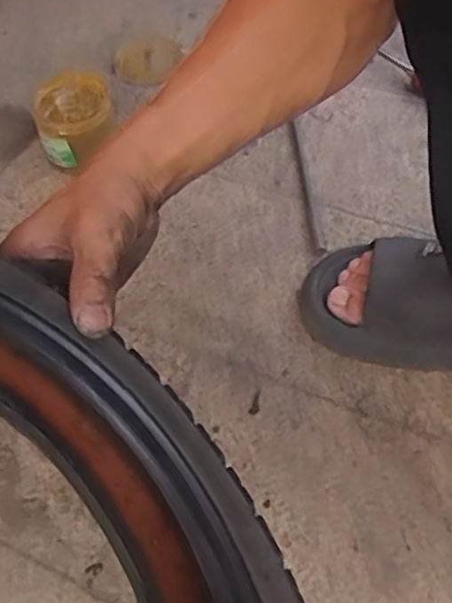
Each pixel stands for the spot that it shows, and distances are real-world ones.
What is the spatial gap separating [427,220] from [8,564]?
476mm

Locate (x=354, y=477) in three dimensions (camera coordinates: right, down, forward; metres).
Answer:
(0.095, 0.130, 0.512)

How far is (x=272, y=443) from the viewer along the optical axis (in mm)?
526

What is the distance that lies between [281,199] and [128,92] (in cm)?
25.6

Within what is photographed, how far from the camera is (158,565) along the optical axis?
1.142ft

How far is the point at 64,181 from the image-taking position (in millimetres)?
681

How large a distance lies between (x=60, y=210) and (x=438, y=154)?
20.5 cm

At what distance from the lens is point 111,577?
0.47 metres

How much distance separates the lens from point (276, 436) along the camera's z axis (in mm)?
530

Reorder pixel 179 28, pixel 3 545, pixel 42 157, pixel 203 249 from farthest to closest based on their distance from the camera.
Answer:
1. pixel 179 28
2. pixel 42 157
3. pixel 203 249
4. pixel 3 545

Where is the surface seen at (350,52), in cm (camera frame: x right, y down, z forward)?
(7.6, -15.2, 38.2)

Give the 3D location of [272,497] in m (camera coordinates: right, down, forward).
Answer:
(0.033, 0.143, 0.504)

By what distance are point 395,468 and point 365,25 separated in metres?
0.32

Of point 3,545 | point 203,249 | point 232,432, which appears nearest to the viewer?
point 3,545

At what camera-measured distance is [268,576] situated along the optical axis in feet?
1.01

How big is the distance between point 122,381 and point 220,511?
7.6cm

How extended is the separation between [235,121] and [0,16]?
642 millimetres

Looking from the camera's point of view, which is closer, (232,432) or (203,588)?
(203,588)

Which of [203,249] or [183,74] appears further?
[203,249]

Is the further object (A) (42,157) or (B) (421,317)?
(A) (42,157)

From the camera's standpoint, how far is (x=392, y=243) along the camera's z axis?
0.57 m

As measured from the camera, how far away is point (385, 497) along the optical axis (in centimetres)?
50.3

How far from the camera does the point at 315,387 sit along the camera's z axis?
552 millimetres
